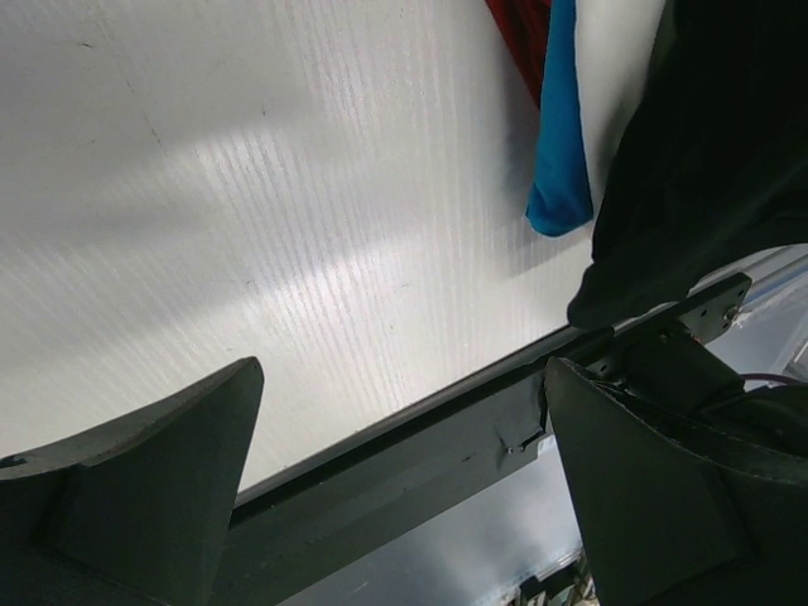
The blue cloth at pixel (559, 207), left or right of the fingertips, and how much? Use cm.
6.8 cm to the right
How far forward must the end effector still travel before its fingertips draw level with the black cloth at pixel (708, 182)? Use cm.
3.6 cm
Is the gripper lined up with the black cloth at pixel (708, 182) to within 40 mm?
No
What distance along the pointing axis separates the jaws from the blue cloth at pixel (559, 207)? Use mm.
80 mm
